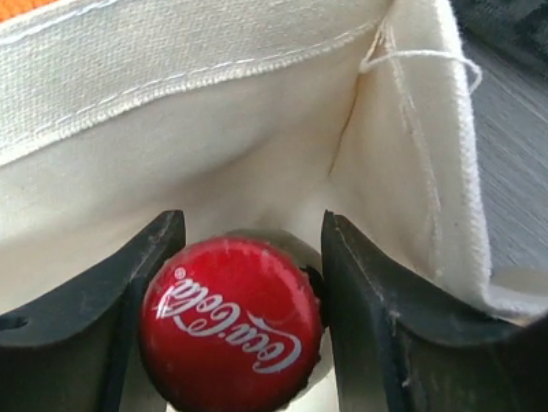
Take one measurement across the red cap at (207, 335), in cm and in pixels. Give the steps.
Actual size ~ 2.8 cm
Edges: (141, 348), (320, 313)
Apparent size = sqrt((320 - 141)**2 + (348 - 313)**2) = 182 px
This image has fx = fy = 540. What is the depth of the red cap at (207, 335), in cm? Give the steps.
Distance from the camera = focal length * actual size / apparent size = 540 * 2.8 / 182 = 8.3 cm
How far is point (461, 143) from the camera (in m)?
0.084
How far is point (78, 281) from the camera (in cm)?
9.5
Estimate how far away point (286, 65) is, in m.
0.109
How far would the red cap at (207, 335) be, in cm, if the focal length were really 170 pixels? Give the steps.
Distance from the camera = focal length * actual size / apparent size = 170 * 2.8 / 182 = 2.6 cm
